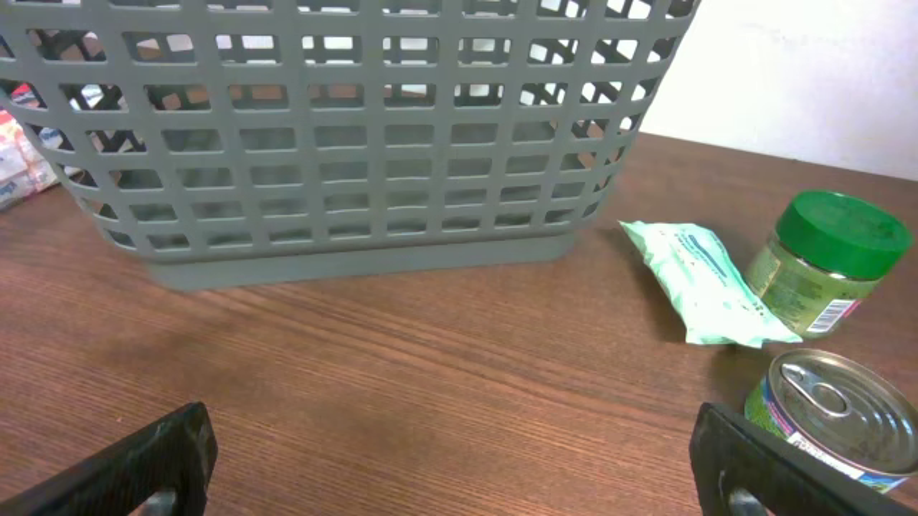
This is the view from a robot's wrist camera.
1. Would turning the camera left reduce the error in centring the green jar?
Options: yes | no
no
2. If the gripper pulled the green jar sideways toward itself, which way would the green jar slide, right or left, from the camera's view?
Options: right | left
left
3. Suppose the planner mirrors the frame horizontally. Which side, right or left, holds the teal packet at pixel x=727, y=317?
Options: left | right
left
